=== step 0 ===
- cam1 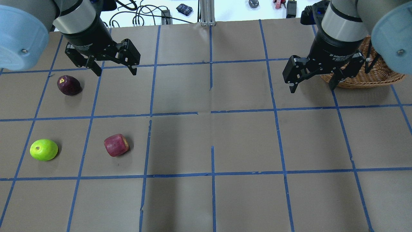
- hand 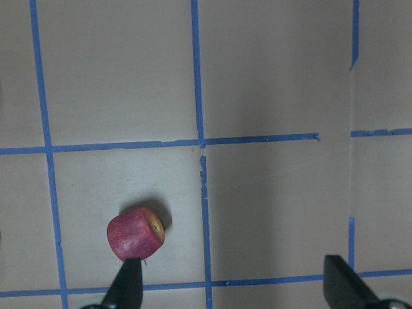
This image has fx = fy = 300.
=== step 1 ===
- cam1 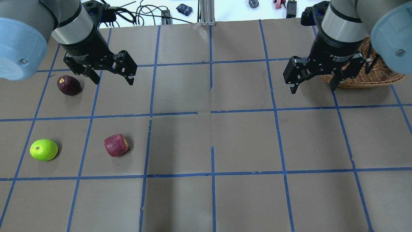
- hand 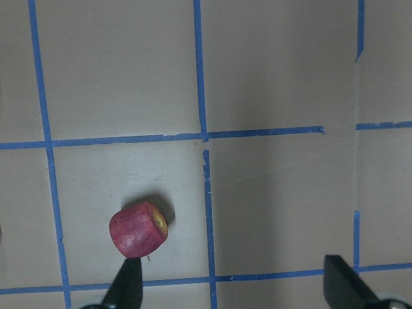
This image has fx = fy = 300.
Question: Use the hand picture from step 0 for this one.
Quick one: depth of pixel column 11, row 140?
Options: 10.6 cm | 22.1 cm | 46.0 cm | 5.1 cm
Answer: 46.0 cm

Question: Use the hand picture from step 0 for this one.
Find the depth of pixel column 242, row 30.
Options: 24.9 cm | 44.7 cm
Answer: 44.7 cm

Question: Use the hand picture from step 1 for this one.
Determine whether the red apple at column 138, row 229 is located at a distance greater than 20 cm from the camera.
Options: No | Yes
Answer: Yes

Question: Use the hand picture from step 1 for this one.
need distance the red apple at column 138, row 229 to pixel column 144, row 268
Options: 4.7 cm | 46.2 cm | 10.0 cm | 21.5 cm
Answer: 10.0 cm

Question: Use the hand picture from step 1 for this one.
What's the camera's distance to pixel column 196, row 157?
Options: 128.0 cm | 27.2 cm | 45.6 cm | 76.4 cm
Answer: 45.6 cm

